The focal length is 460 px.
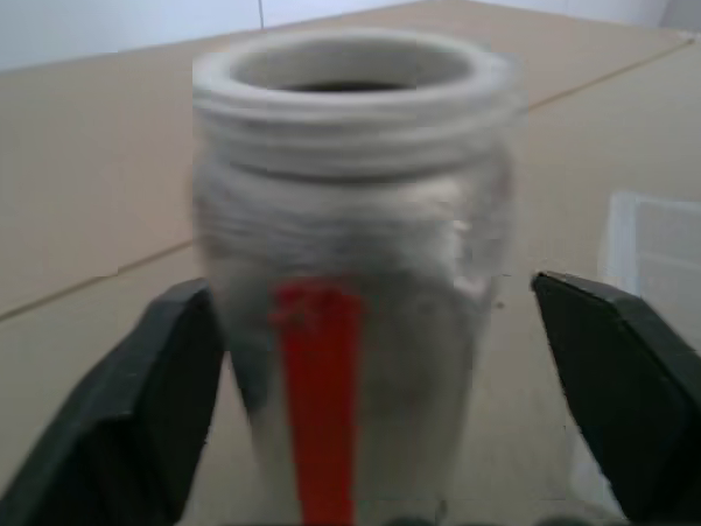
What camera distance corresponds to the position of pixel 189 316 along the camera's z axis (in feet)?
0.246

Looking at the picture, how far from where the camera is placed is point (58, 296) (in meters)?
0.185

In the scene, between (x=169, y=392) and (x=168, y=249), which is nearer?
(x=169, y=392)

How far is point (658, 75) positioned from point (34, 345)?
0.538 m

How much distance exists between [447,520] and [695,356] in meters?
0.074

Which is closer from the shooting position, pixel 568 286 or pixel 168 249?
pixel 568 286

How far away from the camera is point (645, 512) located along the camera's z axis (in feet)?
0.222

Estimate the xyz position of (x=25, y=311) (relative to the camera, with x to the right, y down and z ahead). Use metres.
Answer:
(-0.129, 0.019, 0.178)

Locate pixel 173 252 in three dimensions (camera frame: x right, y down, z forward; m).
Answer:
(-0.082, -0.005, 0.211)

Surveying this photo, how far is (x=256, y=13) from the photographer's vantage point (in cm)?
60.5

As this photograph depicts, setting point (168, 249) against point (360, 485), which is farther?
point (168, 249)

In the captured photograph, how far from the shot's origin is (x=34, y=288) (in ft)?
0.622

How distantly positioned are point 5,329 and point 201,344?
0.140m

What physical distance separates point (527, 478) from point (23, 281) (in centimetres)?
20.6

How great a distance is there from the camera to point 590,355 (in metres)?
0.081

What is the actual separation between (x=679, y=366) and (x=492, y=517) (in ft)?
0.231

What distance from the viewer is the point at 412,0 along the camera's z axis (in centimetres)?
76.9

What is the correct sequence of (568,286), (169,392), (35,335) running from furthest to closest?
(35,335)
(568,286)
(169,392)

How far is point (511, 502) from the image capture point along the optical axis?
117mm

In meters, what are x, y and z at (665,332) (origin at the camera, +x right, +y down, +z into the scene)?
(0.048, 0.011, 0.070)

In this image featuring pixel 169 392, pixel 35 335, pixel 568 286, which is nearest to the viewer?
pixel 169 392

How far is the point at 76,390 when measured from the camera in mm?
62
